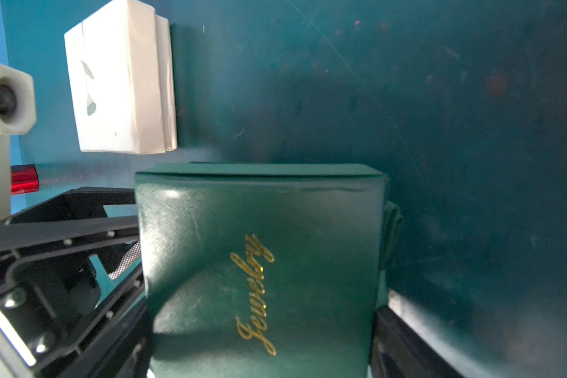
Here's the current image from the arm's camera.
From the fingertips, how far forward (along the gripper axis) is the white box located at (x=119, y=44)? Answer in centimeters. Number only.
10

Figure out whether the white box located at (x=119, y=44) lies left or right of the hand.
left

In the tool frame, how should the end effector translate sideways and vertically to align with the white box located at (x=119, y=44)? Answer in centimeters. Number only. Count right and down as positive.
-9, -10

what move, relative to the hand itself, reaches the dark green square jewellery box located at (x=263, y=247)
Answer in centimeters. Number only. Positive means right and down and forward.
+0, -4, +0

